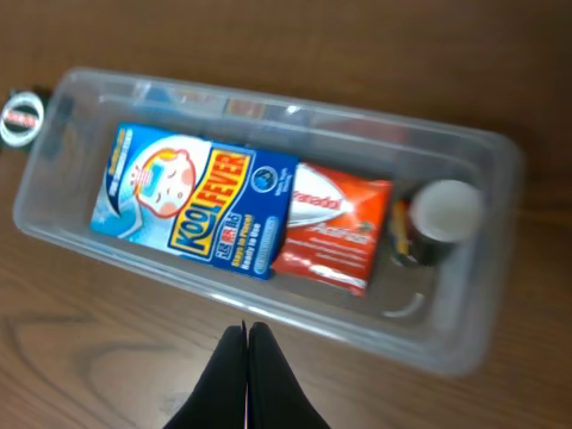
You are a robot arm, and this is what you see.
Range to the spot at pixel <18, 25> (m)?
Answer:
Its depth is about 0.413 metres.
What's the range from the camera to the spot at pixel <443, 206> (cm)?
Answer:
Roughly 19.7 centimetres.
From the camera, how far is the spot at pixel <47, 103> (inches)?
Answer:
About 14.9 inches from the camera.
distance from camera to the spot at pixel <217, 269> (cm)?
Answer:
I'd say 32.3 centimetres.
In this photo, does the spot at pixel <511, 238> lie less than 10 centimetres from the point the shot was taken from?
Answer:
no
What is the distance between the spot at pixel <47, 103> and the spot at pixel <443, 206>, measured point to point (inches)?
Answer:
I'd say 15.4 inches.
